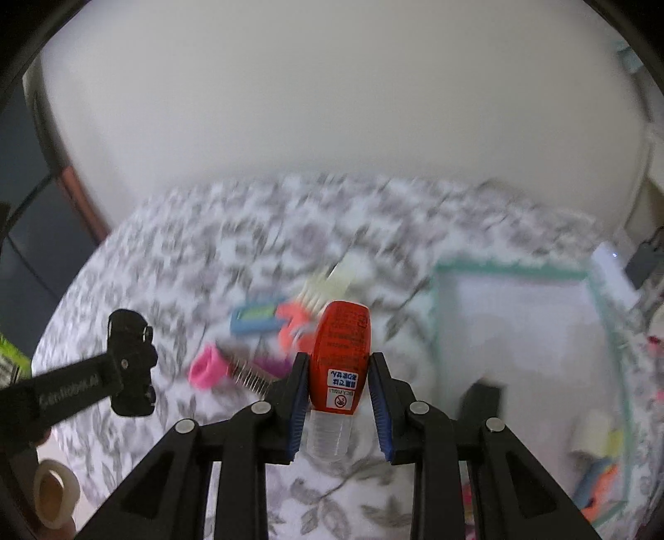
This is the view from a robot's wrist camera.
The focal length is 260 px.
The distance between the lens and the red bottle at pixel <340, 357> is 4.3 inches.
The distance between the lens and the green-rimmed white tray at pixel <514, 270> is 9.4 inches.
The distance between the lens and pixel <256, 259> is 12.9 inches.
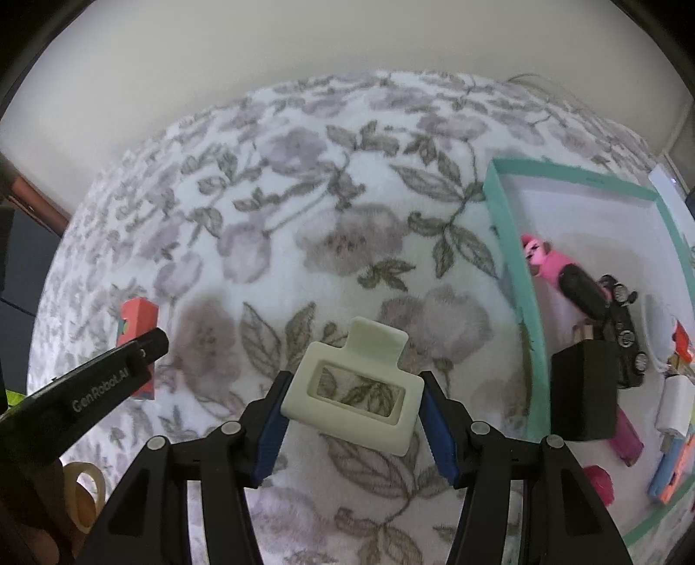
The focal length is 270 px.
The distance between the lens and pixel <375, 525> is 4.6 inches.
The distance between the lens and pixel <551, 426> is 4.1 inches.
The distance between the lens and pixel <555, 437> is 2.4 inches.
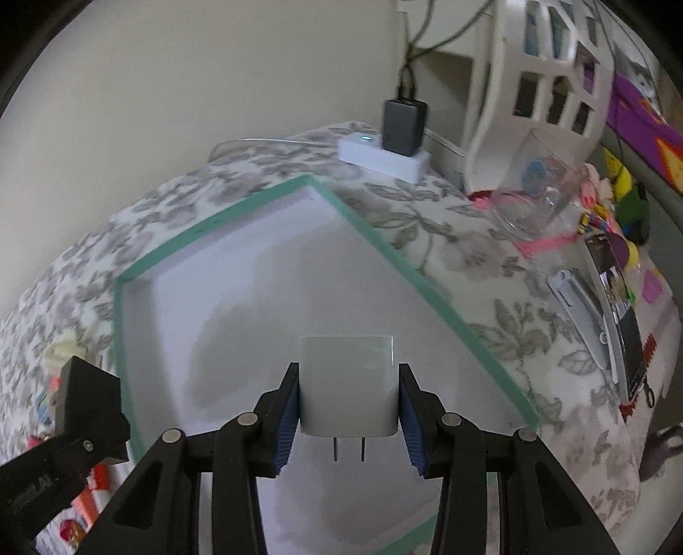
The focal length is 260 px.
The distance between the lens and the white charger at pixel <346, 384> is 3.9 inches.
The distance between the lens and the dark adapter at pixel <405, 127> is 9.4 inches.
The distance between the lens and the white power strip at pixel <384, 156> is 11.1 inches.
